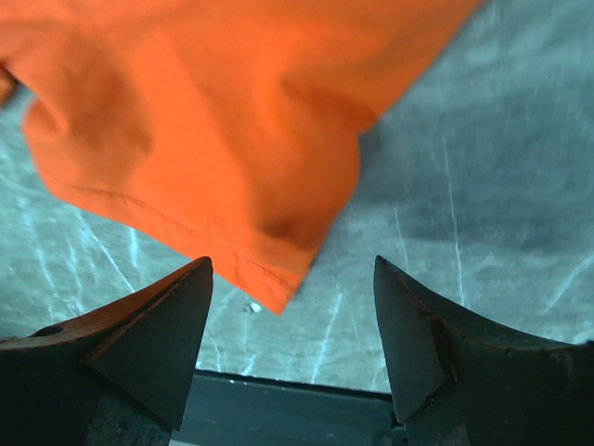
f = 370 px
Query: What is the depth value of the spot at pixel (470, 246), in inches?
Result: Depth: 6.1 in.
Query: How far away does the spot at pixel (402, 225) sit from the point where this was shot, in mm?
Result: Close to 159 mm.
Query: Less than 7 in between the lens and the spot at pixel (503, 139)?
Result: Yes.
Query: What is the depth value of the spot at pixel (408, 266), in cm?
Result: Maybe 17.0 cm.
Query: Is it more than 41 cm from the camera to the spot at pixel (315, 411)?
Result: No.
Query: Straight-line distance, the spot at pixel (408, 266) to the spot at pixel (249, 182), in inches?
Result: roughly 3.3 in
